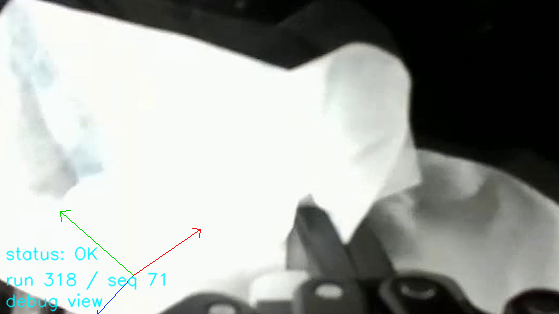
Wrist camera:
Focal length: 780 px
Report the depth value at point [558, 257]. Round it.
Somewhere near 0.17 metres.
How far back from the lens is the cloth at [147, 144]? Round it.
Depth: 0.16 metres.
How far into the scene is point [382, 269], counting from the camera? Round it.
Estimated at 0.14 metres.
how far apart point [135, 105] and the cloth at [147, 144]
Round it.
Somewhere around 0.01 metres.
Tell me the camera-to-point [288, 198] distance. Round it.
I'd estimate 0.16 metres.
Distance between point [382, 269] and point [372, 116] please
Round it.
It's about 0.03 metres.
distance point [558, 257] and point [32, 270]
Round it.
Roughly 0.11 metres in a straight line.
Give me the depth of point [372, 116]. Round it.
Estimated at 0.16 metres.
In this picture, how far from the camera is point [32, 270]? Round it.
Around 0.17 metres.
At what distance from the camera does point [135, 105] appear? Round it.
Looks like 0.16 metres.
